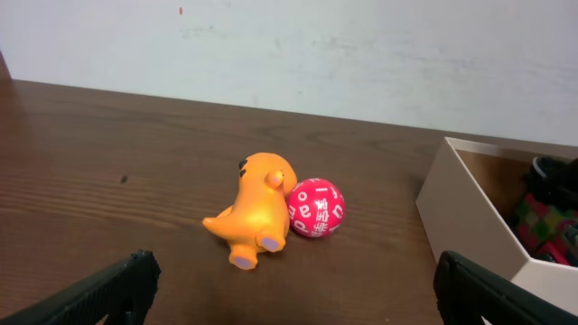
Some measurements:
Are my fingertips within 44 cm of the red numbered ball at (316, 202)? Yes.
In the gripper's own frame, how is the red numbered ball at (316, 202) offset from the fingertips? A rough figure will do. 2 cm right; 9 cm down; 17 cm forward.
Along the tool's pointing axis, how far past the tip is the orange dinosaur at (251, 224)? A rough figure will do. 13 cm.
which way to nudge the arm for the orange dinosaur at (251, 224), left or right Left.
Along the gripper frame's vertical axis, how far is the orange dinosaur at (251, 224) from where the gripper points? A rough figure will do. 9 cm down.
